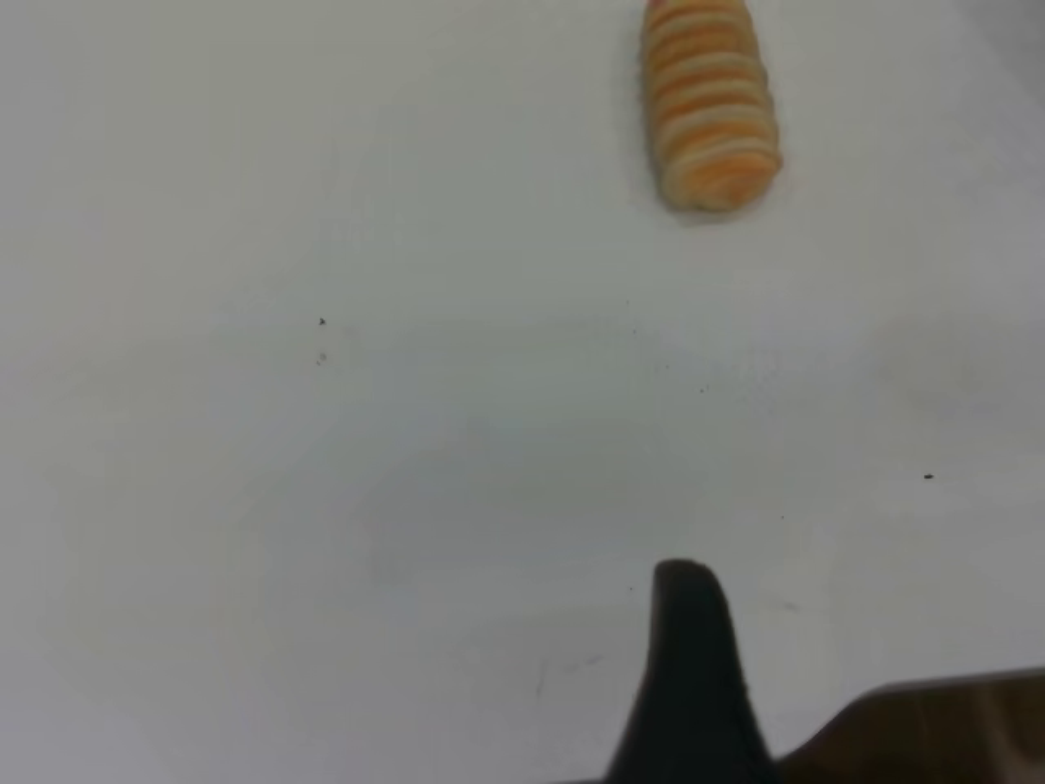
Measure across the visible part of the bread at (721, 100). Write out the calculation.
Real size ≈ 6.2 cm
Edge pixels: (646, 112), (767, 94)
Apparent size = sqrt((767 - 646)^2 + (112 - 94)^2) = 122 px
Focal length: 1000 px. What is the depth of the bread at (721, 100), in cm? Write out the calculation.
Depth = focal length * real size / apparent size = 1000 * 6.2 / 122 = 50.8 cm
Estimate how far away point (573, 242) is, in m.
0.521
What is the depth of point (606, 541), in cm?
44.6
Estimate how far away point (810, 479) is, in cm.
45.6
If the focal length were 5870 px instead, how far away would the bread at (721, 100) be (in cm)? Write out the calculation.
Depth = focal length * real size / apparent size = 5870 * 6.2 / 122 = 298.3 cm
